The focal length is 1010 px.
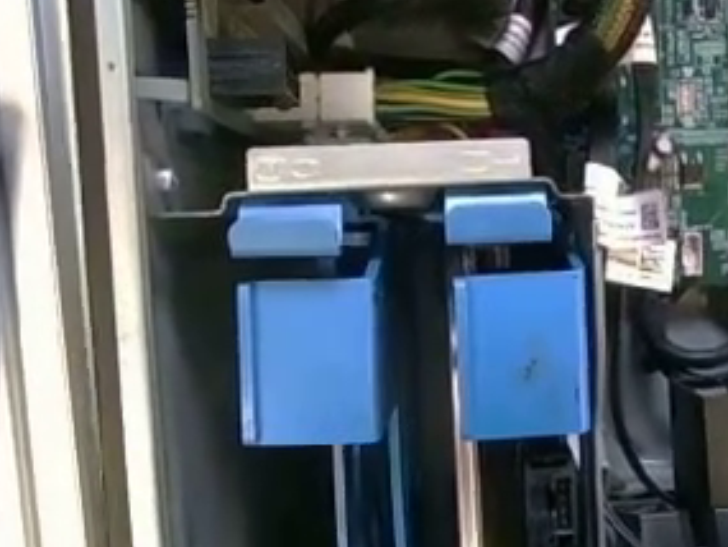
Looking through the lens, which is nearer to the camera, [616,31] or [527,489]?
[527,489]

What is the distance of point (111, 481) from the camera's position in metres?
0.151

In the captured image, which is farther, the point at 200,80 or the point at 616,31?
the point at 616,31

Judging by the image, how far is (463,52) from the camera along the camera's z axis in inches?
11.99

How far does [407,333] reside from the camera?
0.187 meters

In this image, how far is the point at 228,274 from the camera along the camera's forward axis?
17.2cm

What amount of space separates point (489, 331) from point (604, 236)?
8.4cm

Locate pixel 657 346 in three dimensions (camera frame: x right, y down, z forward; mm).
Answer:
(85, 21, 283)

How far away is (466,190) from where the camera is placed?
0.161 metres

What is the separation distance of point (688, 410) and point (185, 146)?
131mm

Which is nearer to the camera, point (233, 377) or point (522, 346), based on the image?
point (522, 346)

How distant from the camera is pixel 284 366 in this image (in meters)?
0.161

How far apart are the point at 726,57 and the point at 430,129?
0.363 feet

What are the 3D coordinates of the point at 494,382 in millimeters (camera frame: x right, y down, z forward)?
(21, 17, 158)

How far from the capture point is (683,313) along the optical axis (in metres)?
0.295

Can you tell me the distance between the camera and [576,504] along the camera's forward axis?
0.542 feet

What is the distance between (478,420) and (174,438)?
0.153 ft

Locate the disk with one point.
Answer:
(553, 515)
